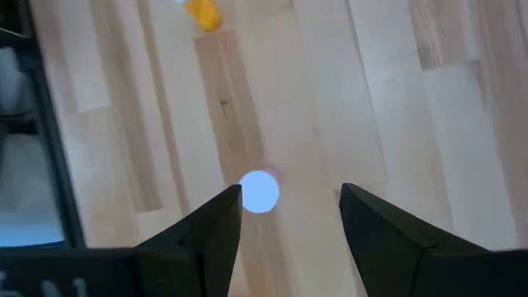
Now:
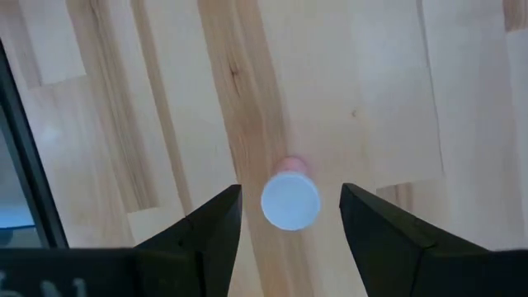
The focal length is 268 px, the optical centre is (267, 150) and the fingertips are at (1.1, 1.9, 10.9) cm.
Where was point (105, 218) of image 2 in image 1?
[118, 218]
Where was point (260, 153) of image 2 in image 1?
[242, 163]
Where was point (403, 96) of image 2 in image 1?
[350, 117]
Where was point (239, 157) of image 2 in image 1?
[226, 166]
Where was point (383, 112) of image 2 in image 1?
[335, 130]
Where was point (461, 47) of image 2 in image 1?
[392, 81]
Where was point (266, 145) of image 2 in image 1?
[247, 157]
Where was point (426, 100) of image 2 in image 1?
[368, 120]
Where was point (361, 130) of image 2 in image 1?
[319, 144]
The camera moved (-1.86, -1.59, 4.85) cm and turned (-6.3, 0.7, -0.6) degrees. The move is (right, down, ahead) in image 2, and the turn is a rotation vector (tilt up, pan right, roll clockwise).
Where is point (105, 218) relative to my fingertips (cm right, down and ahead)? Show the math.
Match in image 1: (118, 218)
Lens distortion: small
With the camera's turn undone = (118, 218) rotated by (6.3, -0.7, 0.6) degrees = (116, 186)
Disparity in y = 186 - 218 = -32 px
Pixels from centre = 186 - 150 = 36 px
Depth = (focal length · move down - pixels from centre · move ahead) / disparity = (268 · (-1.59) - 36 · 4.85) / (-32) = (-426.12 - 174.6) / (-32) = -600.72 / (-32) = 18.8 cm
Right of the camera = (x - centre x) · depth / focal length = (105 - 267) · 18.8 / 268 = -11.4 cm
Down from the camera = (y - centre y) · depth / focal length = (218 - 150) · 18.8 / 268 = 4.8 cm
From the fingertips = (right, down, depth) - fingertips = (-11.4, 4.8, 18.8) - (1.1, 1.9, 10.9) = (-12.5, 2.9, 7.9) cm
Between the fingers? no
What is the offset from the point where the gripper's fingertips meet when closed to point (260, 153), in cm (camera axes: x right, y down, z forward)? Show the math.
Match in image 1: (242, 163)
Lens distortion: small
With the camera's turn undone = (242, 163) rotated by (6.3, -0.7, 0.6) degrees = (239, 133)
Disparity in x = 239 - 260 = -21 px
Pixels from centre = 239 - 267 = -28 px
Depth = (focal length · move right - pixels from centre · move ahead) / disparity = (268 · (-1.86) - (-28) · 4.85) / (-21) = (-498.48 - (-135.8)) / (-21) = -362.68 / (-21) = 17.3 cm
Right of the camera = (x - centre x) · depth / focal length = (260 - 267) · 17.3 / 268 = -0.5 cm
Down from the camera = (y - centre y) · depth / focal length = (153 - 150) · 17.3 / 268 = 0.2 cm
From the fingertips = (right, down, depth) - fingertips = (-0.5, 0.2, 17.3) - (1.1, 1.9, 10.9) = (-1.6, -1.7, 6.4) cm
Between the fingers? no
